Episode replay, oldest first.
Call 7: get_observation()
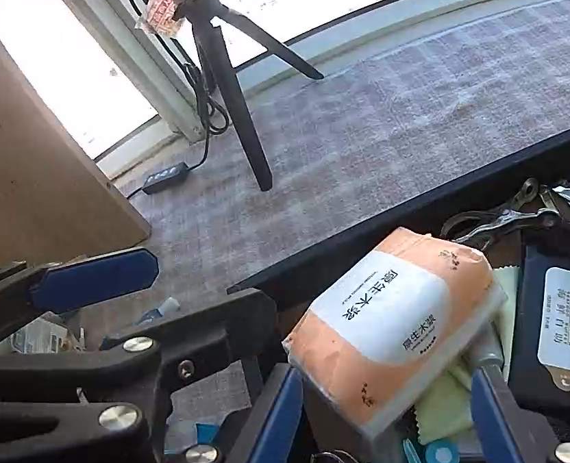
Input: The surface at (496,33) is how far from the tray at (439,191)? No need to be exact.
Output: 0.26 m.
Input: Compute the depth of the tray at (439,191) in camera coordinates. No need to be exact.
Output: 0.26 m.
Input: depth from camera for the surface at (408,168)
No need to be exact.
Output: 0.34 m.
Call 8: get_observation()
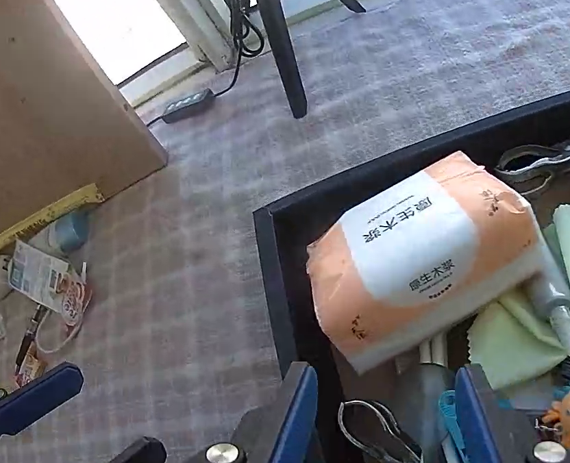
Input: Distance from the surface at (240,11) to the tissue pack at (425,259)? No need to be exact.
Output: 0.28 m.
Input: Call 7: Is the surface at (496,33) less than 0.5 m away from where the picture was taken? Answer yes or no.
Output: Yes.
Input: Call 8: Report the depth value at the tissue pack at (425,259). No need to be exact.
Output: 0.17 m.
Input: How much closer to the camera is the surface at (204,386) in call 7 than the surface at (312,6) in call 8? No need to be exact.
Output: 0.09 m.
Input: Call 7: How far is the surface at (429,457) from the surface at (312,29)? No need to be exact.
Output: 0.47 m.
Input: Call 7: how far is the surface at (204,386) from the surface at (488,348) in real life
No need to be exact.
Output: 0.23 m.
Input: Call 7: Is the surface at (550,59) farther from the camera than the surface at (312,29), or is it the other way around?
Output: The surface at (312,29).
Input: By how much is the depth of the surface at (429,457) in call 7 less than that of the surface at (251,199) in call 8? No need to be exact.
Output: 0.14 m.
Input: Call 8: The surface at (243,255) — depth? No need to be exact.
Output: 0.32 m.
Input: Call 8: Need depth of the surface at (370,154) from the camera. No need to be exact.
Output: 0.31 m.
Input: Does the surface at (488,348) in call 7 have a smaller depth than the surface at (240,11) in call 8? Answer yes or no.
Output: Yes.
